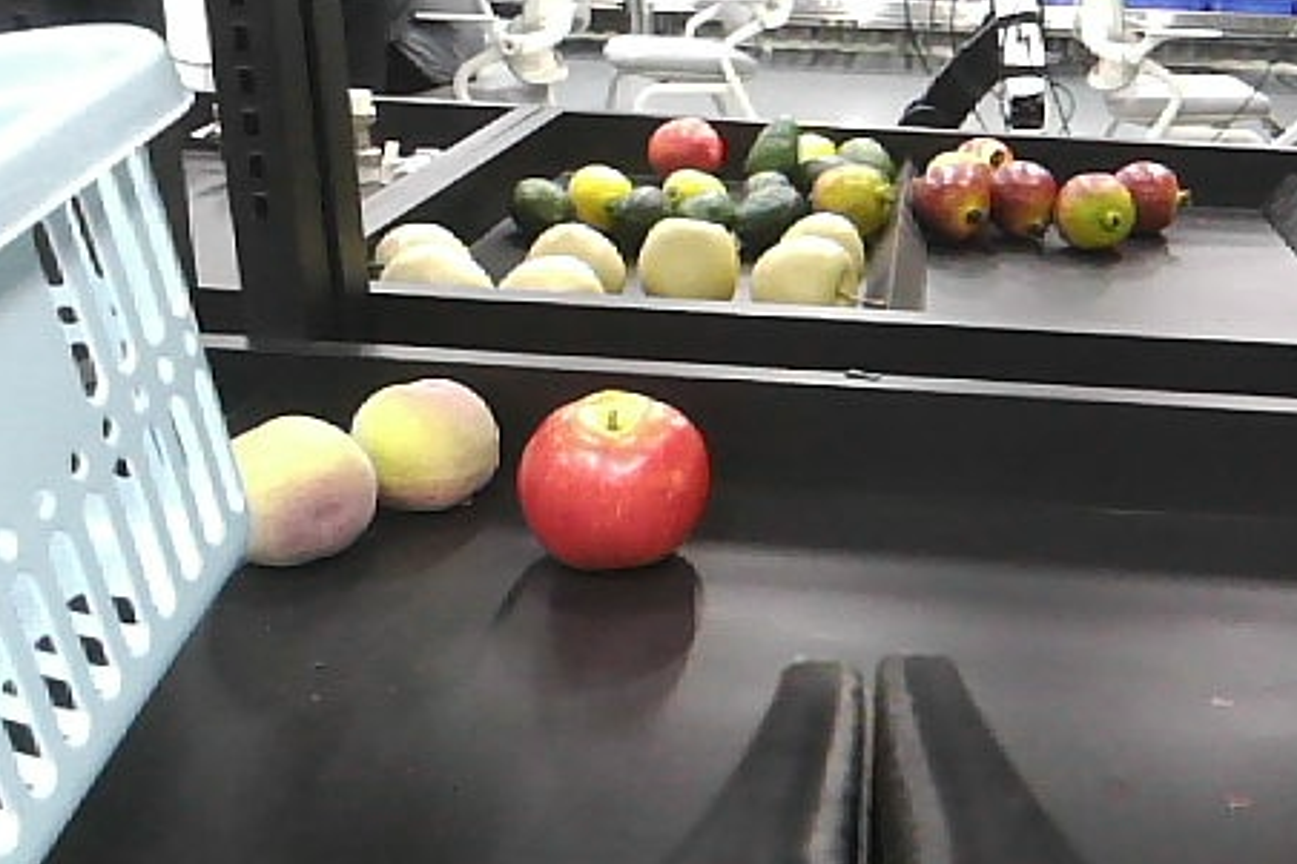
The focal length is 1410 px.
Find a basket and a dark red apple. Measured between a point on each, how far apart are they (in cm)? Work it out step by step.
Basket: pixel (98, 518), depth ~ 37.1 cm
Dark red apple: pixel (1157, 193), depth ~ 143.0 cm
Offset across the image ~ 55.8 cm
Depth offset = 143.0 - 37.1 = 105.9 cm
Total distance = sqrt(offset across the image**2 + depth offset**2) = sqrt(55.8**2 + 105.9**2) = 119.7 cm
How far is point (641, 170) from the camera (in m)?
1.622
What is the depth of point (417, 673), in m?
0.658
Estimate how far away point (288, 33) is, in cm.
82.9
